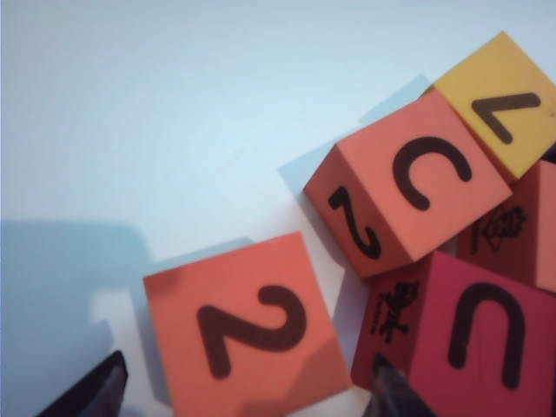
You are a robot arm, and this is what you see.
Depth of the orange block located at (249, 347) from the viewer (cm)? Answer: Roughly 11.5 centimetres
